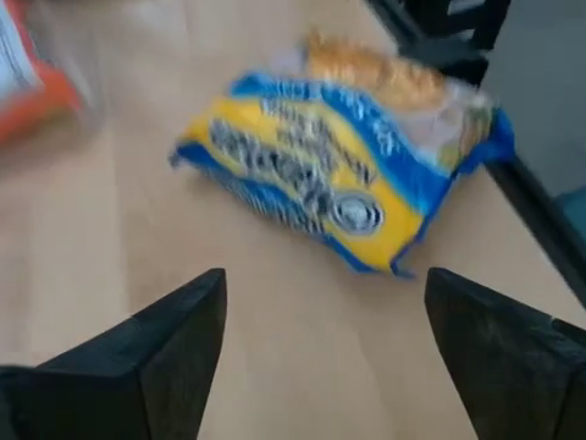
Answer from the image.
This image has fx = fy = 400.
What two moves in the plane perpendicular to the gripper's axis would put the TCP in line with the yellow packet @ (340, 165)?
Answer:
0.9 centimetres to the right / 2.1 centimetres up.
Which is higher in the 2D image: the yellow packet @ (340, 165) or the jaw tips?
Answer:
The yellow packet @ (340, 165).
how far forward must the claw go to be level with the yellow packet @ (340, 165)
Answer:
Approx. 6.9 centimetres.
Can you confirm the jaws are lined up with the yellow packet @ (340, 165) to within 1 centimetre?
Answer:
No.
